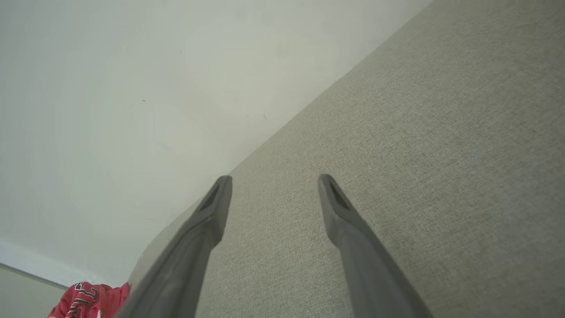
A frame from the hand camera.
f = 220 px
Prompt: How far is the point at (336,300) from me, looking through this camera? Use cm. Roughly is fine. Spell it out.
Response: Sixteen centimetres

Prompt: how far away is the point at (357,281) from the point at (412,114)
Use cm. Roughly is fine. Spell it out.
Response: Twenty centimetres

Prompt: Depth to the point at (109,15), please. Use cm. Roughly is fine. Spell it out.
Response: Forty-four centimetres

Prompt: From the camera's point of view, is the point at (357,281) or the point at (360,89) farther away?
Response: The point at (360,89)

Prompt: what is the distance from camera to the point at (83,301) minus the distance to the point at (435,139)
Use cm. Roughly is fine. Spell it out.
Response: Twenty-five centimetres

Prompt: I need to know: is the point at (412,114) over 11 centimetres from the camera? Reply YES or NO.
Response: YES

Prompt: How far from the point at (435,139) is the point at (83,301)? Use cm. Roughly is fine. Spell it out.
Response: Sixty-seven centimetres

